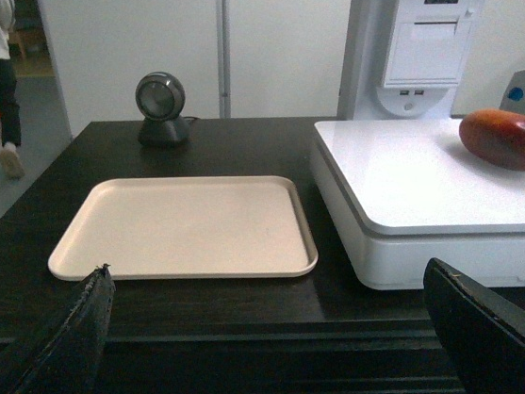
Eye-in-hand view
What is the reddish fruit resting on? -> The large white box-like object
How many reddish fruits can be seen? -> One
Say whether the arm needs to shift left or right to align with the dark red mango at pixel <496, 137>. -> right
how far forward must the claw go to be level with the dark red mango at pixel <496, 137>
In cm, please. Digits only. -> 31.3
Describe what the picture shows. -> A dark table holds a flat cream-coloured tray or board, a large white box-like object with a reddish fruit on top, and a small dark round-headed device near the back, with dark gripper fingers at the lower corners.
